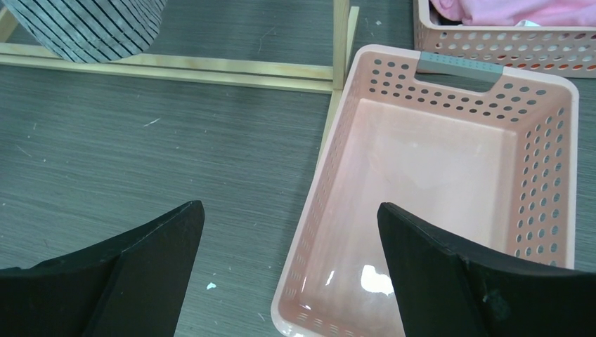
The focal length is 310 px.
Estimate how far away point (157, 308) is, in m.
0.102
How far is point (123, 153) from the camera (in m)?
0.412
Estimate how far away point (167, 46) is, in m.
0.476
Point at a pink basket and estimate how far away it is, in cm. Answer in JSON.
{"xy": [458, 154], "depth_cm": 35.4}
